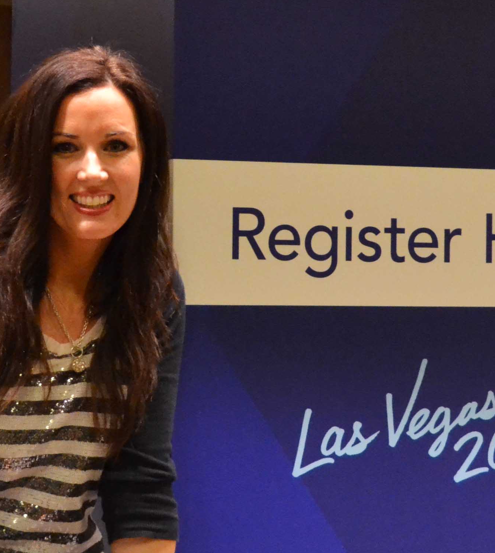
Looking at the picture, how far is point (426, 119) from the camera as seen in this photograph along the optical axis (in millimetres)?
2506

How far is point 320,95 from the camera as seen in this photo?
2.44 m

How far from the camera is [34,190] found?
2.17 meters

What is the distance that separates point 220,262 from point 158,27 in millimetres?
394

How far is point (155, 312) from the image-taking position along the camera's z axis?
2.22m

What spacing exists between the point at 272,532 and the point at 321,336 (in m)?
0.33

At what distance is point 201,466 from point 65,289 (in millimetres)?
379

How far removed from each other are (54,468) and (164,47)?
2.26ft

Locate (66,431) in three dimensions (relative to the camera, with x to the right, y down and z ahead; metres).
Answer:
(-0.27, 0.23, 2.19)

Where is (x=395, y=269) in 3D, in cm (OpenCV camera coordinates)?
(25, -1, 250)

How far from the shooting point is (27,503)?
2167 millimetres

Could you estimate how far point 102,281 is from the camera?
2258mm

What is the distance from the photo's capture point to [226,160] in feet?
7.82

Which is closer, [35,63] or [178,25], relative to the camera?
[178,25]

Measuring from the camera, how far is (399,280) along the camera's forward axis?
8.22 ft

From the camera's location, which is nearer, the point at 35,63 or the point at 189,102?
the point at 189,102

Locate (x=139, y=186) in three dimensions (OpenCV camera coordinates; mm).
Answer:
(-164, -136, 2223)

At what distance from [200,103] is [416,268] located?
476 millimetres

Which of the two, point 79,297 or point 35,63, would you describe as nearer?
point 79,297

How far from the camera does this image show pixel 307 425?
2451 millimetres

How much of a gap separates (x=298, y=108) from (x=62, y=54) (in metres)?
0.42
